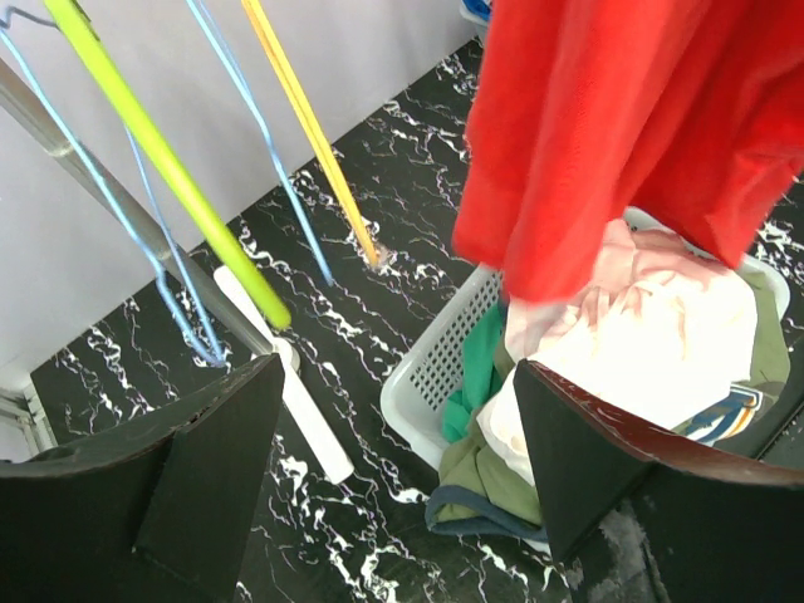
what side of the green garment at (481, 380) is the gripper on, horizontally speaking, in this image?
left
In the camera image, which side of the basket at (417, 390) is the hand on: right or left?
left
